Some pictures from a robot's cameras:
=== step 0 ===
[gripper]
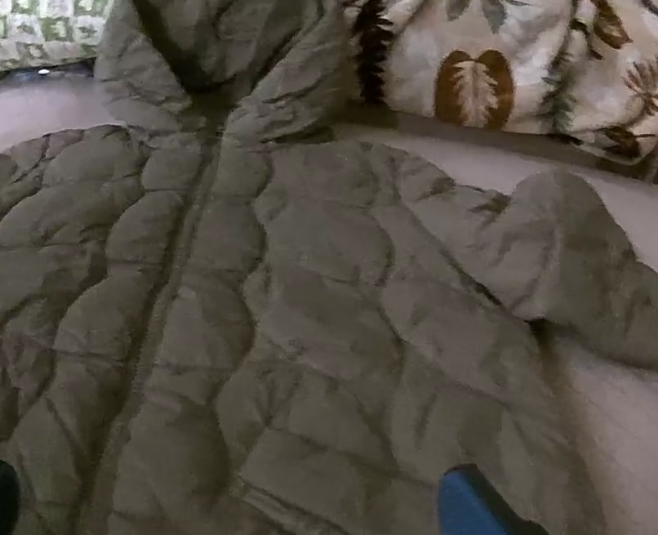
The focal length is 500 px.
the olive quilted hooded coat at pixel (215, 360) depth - 284 millimeters
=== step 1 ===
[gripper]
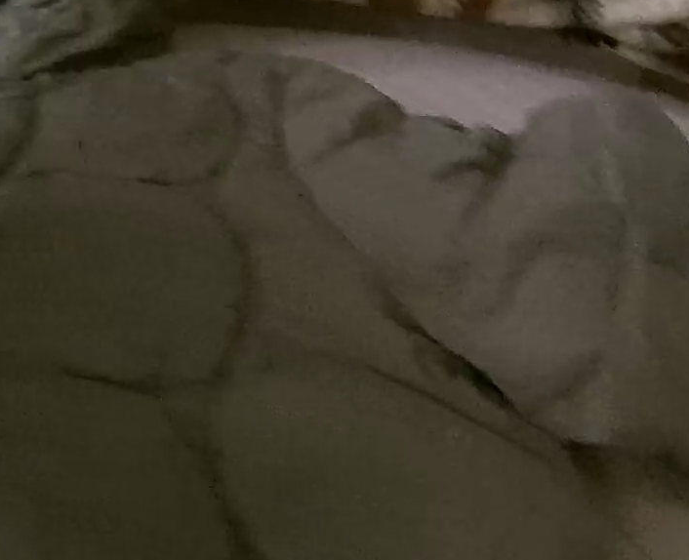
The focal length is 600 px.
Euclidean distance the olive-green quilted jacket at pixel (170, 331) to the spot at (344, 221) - 79 millimeters
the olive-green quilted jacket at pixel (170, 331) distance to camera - 187 millimeters
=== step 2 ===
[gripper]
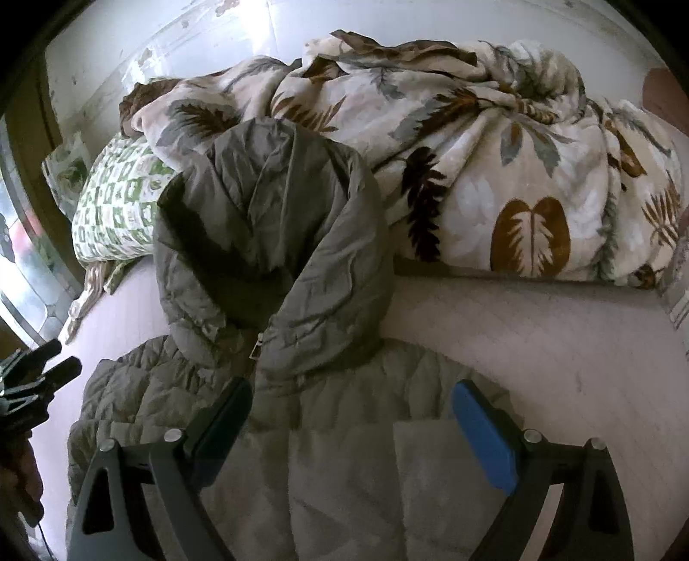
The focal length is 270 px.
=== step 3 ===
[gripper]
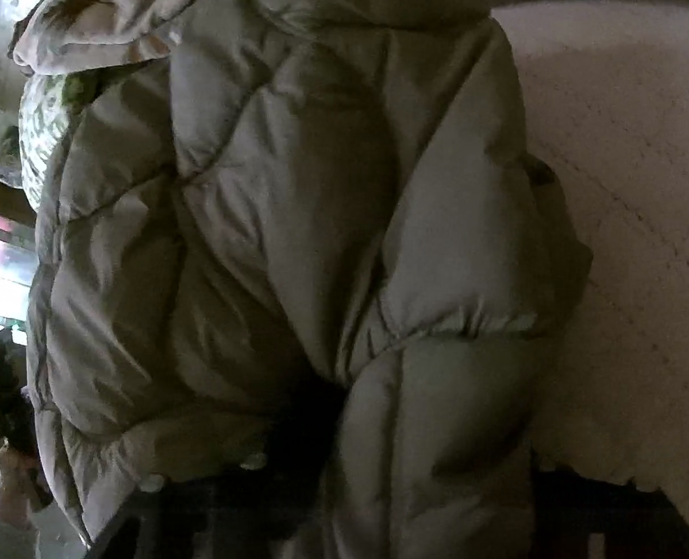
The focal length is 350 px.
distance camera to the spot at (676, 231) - 94 millimeters
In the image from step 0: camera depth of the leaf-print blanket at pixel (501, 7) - 620 millimeters
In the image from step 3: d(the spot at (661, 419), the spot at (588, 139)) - 127 millimeters
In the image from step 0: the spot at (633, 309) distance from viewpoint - 382 millimeters
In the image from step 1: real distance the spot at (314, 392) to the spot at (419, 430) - 34 millimeters
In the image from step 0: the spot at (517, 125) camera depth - 635 millimeters
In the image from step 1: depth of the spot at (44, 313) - 185 millimeters
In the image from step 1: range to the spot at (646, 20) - 434 millimeters
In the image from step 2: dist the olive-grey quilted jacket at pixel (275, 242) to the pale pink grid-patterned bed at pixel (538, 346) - 327 millimeters
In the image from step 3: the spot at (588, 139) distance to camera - 125 millimeters
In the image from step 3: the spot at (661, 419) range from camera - 82 millimeters
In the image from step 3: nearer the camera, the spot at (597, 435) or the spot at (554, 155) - the spot at (597, 435)
